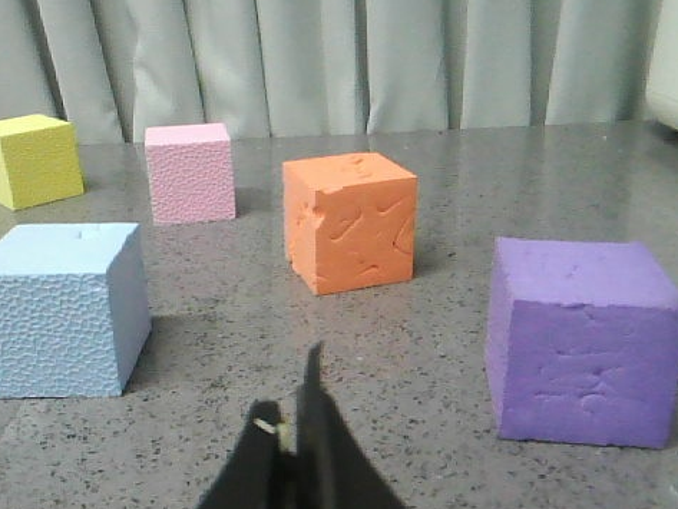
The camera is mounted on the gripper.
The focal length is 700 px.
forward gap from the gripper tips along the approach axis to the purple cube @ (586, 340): 12cm.
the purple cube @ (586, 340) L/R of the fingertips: Right.
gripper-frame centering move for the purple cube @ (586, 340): Right by 10cm, down by 4cm.
